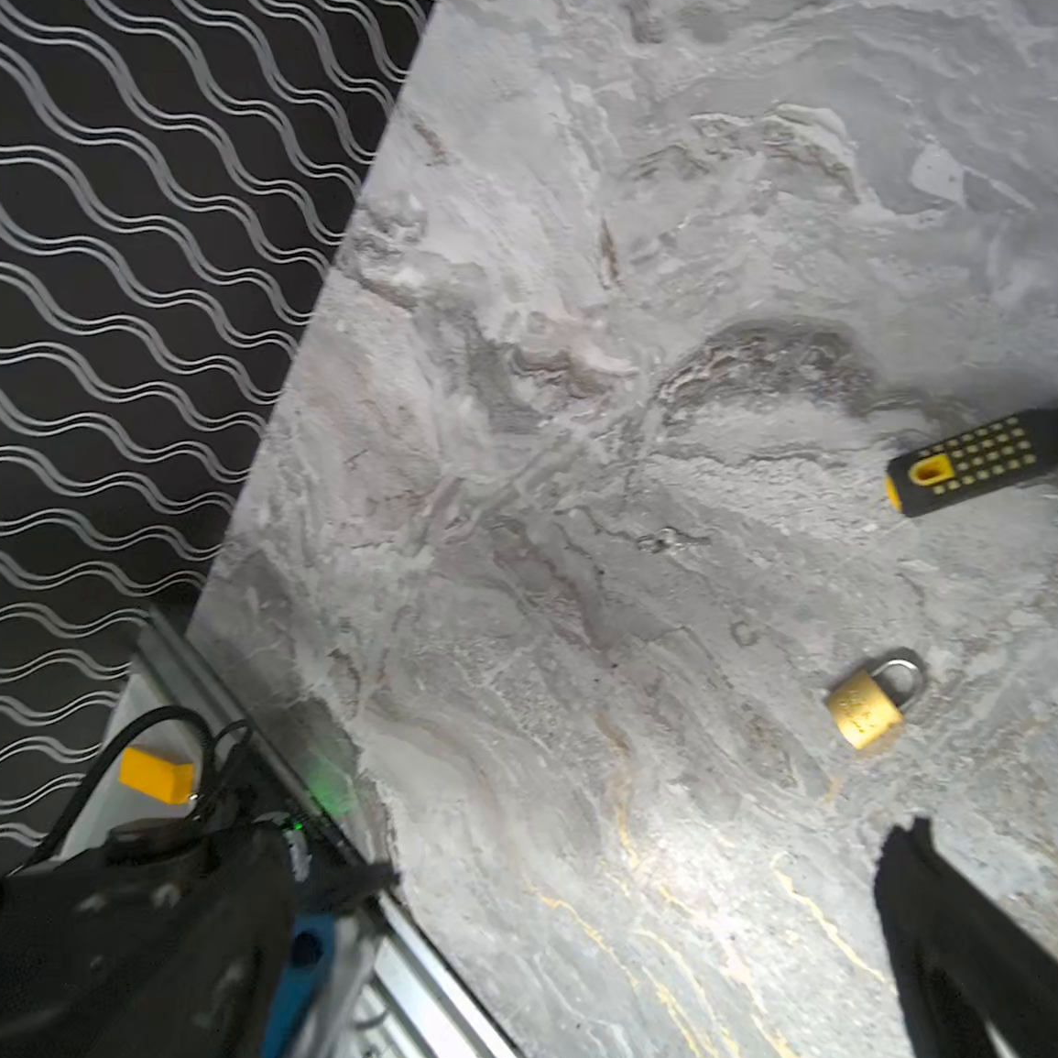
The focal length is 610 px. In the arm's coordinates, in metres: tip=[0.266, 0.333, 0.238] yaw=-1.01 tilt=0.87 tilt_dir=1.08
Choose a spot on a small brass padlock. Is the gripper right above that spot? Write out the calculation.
Small brass padlock: at (870, 701)
Going straight down, the gripper lands at: (829, 749)
Error right in the picture ≈ 0.021 m
Error up in the picture ≈ 0.020 m
Picture right, in the arm's axes = (cos(yaw), sin(yaw)) = (cos(-1.01), sin(-1.01)) = (0.532, -0.847)
Picture up, in the arm's axes = (-sin(yaw), cos(yaw)) = (0.847, 0.532)
Move = error right × picture right + error up × picture up = 0.021 × (0.532, -0.847) + 0.020 × (0.847, 0.532) = (0.028, -0.007) m
Target = tip + move = (0.266, 0.333) + (0.028, -0.007) = (0.294, 0.326) m
Distance to move = √(0.028² + (-0.007)²) = 0.029 m
Lined up (within 0.02 m)? 0.029 ≥ 0.02, so no
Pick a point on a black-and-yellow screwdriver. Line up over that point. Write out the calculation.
Black-and-yellow screwdriver: at (1014, 449)
Going straight down, the gripper lands at: (829, 749)
Error right in the picture ≈ 0.086 m
Error up in the picture ≈ 0.112 m
Picture right, in the arm's axes = (cos(yaw), sin(yaw)) = (cos(-1.01), sin(-1.01)) = (0.532, -0.847)
Picture up, in the arm's axes = (-sin(yaw), cos(yaw)) = (0.847, 0.532)
Move = error right × picture right + error up × picture up = 0.086 × (0.532, -0.847) + 0.112 × (0.847, 0.532) = (0.141, -0.013) m
Target = tip + move = (0.266, 0.333) + (0.141, -0.013) = (0.407, 0.320) m
Distance to move = √(0.141² + (-0.013)²) = 0.142 m
Already lined up (within 0.02 m)? 0.142 ≥ 0.02, so no
